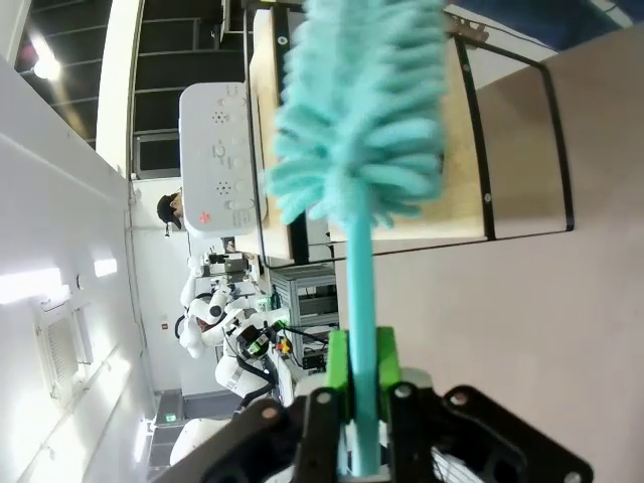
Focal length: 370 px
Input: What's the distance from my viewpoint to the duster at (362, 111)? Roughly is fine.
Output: 5 inches
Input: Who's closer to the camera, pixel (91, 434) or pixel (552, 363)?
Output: pixel (552, 363)
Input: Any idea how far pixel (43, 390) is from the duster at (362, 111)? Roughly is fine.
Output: 106 inches
